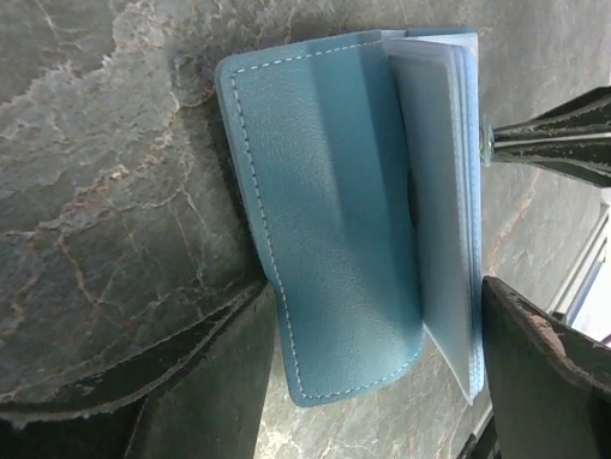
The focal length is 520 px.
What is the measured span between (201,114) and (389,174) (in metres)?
0.054

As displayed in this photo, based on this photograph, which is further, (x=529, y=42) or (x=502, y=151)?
(x=529, y=42)

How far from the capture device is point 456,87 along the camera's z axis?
0.378 ft

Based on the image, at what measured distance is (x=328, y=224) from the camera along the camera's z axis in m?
0.146

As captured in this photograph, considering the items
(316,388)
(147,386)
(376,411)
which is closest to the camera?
(147,386)

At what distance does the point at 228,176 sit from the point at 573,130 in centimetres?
15.4

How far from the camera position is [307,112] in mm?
135

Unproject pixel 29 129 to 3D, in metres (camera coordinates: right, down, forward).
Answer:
(-0.050, -0.018, 0.103)

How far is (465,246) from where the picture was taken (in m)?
0.128

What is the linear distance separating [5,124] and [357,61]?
81 mm

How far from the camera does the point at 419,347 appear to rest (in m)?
0.171

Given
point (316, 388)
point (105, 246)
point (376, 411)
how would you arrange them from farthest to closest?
point (376, 411), point (316, 388), point (105, 246)

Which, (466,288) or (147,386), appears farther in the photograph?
(466,288)

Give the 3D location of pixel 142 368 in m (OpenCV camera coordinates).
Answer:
(-0.026, 0.023, 0.089)

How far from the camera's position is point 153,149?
122 mm

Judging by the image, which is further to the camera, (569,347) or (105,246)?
(105,246)

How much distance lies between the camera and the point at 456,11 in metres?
0.215

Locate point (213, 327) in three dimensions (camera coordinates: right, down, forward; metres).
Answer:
(-0.018, 0.020, 0.108)

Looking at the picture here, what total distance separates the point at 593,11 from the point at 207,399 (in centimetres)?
43.2

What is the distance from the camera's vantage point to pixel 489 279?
5.25 inches

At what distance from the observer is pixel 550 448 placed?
0.265 ft

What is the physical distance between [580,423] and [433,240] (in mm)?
80

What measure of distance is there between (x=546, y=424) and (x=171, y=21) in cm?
11.2
